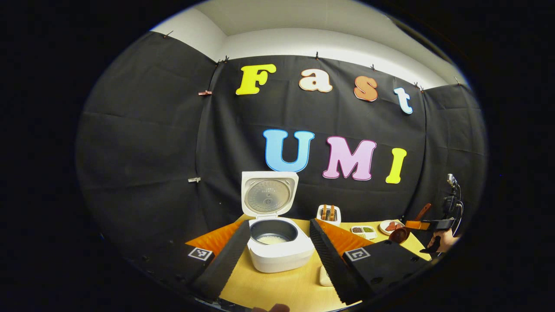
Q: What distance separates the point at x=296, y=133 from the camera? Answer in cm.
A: Around 86.1 centimetres.
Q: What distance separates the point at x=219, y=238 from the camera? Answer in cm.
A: Around 9.7 centimetres.
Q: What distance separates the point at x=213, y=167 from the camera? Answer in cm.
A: Around 94.3 centimetres.
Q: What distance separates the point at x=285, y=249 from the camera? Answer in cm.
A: Around 36.4 centimetres.
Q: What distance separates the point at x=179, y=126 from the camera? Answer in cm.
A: Around 73.5 centimetres.
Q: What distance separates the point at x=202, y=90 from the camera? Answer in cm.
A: Around 86.9 centimetres.
